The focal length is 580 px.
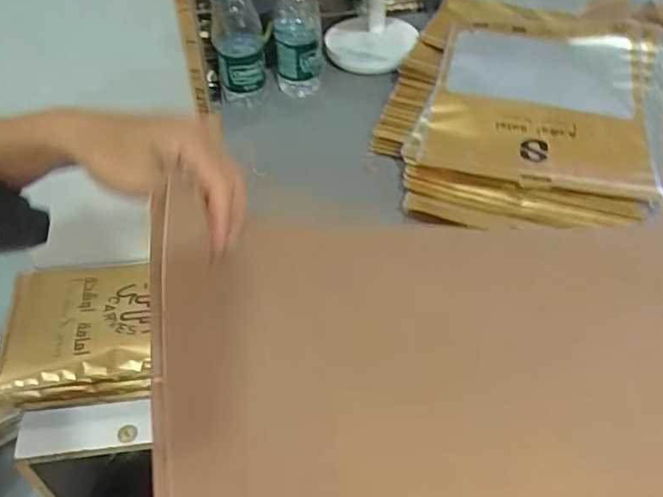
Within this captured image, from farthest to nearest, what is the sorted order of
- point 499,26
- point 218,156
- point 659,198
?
point 499,26, point 659,198, point 218,156

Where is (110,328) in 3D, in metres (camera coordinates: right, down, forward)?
(-0.337, 0.122, 0.880)

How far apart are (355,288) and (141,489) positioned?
27.26 inches

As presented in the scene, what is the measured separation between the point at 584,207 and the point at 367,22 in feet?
1.44

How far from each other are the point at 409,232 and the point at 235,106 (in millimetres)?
391

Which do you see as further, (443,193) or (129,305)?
(129,305)

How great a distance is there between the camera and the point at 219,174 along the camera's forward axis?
15.37 inches

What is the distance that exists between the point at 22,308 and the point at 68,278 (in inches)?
3.31

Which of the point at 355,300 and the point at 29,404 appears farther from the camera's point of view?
the point at 29,404

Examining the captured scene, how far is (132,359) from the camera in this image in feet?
2.81

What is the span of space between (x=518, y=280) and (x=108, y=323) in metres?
0.66

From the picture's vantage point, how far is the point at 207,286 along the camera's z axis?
380 millimetres

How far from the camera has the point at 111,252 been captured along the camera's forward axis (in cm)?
106.7

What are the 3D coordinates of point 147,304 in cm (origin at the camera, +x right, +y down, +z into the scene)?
(-29.6, 9.0, 93.0)

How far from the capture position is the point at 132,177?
0.38 m

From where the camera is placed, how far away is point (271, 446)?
36.8 cm

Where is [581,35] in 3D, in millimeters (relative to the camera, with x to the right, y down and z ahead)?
(346, -297, 821)

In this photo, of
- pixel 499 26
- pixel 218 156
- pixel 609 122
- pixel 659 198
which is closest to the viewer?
pixel 218 156

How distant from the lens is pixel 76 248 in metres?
1.06

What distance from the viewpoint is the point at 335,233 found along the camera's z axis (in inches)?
18.17

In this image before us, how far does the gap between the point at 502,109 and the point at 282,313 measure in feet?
1.40

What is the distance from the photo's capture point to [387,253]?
1.489 ft

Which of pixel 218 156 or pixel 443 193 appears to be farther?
pixel 443 193
